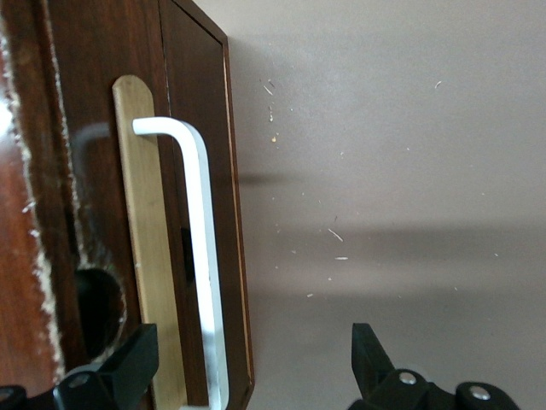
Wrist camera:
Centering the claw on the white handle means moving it 2.8 centimeters left and 9.4 centimeters up.
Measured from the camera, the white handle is 14.9 centimeters away.
